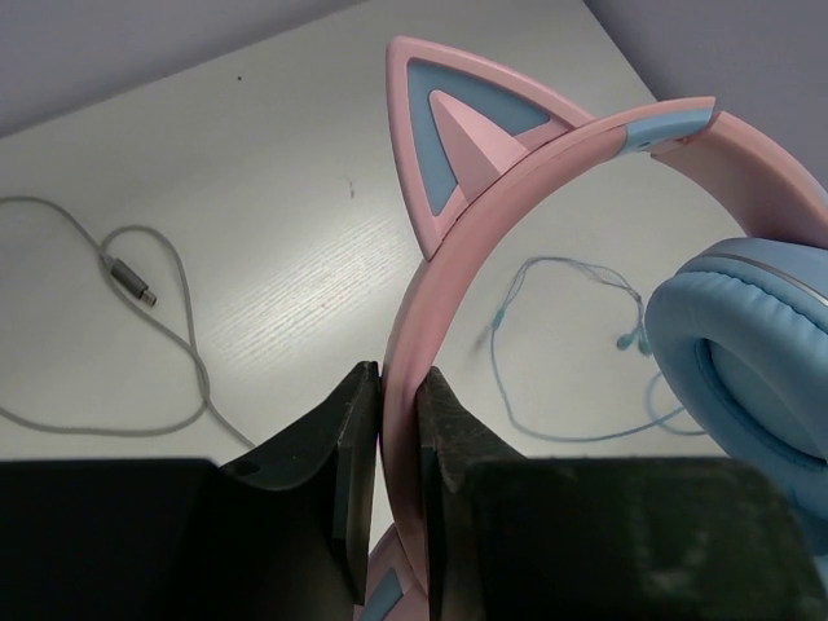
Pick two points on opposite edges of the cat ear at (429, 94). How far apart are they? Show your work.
Real size ~ 4.1 cm
Endpoints: (388, 46), (499, 176)
Apparent size = sqrt((499 - 388)**2 + (176 - 46)**2) = 171 px
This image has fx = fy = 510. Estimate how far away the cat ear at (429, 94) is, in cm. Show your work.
Depth = focal length * real size / apparent size = 510 * 4.1 / 171 = 12.2 cm
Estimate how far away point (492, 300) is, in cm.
53.7
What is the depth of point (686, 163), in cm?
13.7
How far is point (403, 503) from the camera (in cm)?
12.8
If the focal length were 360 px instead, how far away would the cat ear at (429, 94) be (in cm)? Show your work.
Depth = focal length * real size / apparent size = 360 * 4.1 / 171 = 8.6 cm
